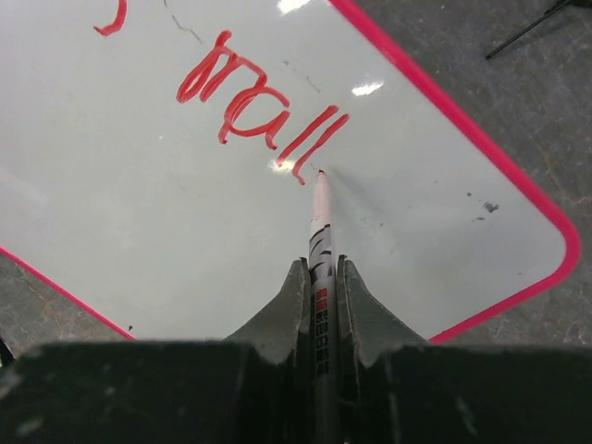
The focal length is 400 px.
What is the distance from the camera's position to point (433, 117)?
0.539ft

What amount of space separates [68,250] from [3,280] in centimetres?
9.9

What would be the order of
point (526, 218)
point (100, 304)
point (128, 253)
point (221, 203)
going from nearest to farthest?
point (526, 218), point (221, 203), point (128, 253), point (100, 304)

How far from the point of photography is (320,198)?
17.1cm

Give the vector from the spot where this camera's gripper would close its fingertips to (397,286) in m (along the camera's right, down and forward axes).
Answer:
(0.043, 0.018, 0.066)

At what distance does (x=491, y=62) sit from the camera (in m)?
0.383

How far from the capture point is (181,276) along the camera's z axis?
0.269m

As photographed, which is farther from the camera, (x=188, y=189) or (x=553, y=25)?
(x=553, y=25)

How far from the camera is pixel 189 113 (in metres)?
0.202

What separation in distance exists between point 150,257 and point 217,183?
0.279 feet

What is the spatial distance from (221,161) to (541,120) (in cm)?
35.2

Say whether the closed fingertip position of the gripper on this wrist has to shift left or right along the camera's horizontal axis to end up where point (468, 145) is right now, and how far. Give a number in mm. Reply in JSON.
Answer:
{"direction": "right", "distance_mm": 62}

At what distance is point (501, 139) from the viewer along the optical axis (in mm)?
388

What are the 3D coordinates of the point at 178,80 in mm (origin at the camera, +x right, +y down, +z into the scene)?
(-55, -67, 194)

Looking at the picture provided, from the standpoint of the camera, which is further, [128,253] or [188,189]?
[128,253]

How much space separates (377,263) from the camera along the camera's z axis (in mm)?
211

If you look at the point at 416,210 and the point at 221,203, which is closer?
the point at 416,210

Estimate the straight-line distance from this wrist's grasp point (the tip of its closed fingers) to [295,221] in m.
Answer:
0.069

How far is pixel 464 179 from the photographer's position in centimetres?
17.3

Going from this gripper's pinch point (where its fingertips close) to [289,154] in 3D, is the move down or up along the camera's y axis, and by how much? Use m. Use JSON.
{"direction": "up", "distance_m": 0.050}

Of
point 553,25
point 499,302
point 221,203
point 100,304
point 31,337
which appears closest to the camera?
point 499,302

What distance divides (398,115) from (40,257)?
0.915ft

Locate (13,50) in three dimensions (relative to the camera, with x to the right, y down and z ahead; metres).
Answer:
(-0.142, -0.087, 0.215)

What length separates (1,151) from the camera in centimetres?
25.9

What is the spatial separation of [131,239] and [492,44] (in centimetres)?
37.4

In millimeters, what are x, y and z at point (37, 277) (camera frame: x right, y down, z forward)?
(-199, 43, 326)

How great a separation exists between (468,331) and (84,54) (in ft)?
1.283
